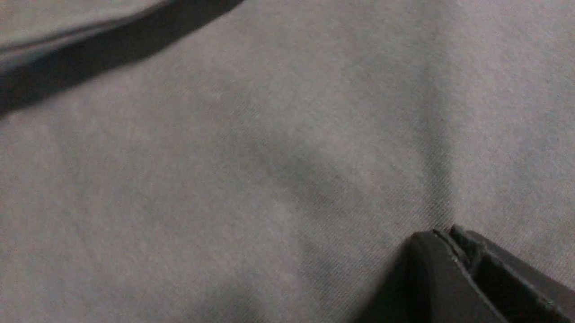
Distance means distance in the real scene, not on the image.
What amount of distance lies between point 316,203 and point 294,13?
0.062 m

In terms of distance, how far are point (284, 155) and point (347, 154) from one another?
0.059ft

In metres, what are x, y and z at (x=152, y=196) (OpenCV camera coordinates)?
(-0.040, 0.009, 0.118)

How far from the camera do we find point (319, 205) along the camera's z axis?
0.113 meters

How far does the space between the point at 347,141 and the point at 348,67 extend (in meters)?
0.024

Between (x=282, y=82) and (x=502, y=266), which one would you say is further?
(x=282, y=82)

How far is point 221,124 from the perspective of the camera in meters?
0.122

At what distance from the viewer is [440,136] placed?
11.3cm

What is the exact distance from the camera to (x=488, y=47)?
0.393 ft

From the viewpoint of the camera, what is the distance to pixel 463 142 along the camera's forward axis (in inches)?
4.42

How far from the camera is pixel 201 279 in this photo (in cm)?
10.9

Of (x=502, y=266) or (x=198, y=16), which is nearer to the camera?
(x=502, y=266)

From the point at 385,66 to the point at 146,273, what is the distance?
0.297ft

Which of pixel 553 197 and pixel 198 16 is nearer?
pixel 553 197

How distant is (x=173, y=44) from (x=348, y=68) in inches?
2.21

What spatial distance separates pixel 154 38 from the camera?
5.12 inches

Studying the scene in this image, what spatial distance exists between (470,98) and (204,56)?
8.0 cm

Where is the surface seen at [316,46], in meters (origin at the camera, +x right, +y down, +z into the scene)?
(0.009, -0.037, 0.126)

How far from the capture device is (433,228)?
0.110 m

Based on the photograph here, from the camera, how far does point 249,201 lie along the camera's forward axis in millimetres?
116

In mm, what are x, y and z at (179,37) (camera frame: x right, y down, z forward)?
(-35, -41, 130)
